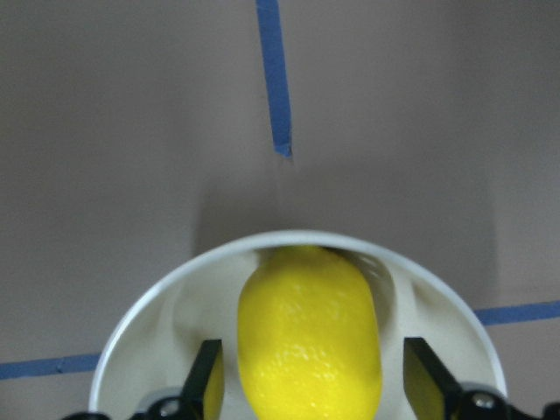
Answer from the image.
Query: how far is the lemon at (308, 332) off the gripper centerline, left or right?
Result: About 2 millimeters to the left.
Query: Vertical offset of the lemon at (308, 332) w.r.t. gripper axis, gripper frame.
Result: Target offset 13 millimeters up.
